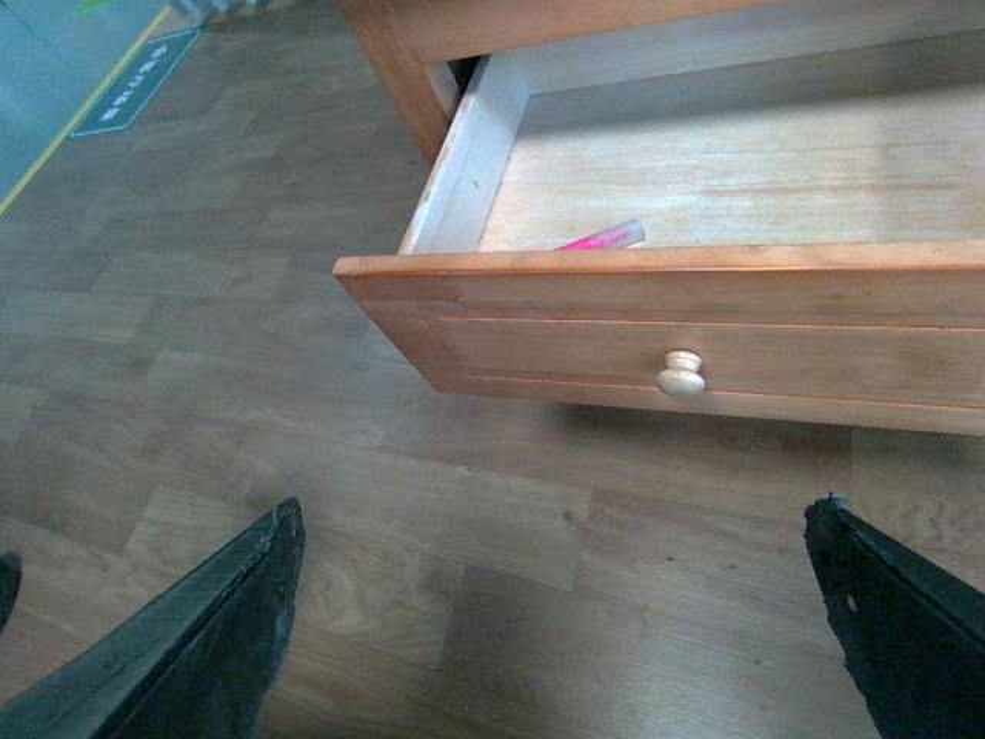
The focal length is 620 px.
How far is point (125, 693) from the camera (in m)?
0.063
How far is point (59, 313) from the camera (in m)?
1.234
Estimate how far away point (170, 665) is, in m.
0.069
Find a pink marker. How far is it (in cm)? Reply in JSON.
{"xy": [624, 234], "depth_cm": 40.8}
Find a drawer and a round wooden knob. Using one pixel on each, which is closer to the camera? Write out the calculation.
Drawer: at (791, 147), depth ≈ 41.1 cm
Round wooden knob: at (679, 381), depth ≈ 31.3 cm
Compare the depths: 31.3 < 41.1
Closer: round wooden knob
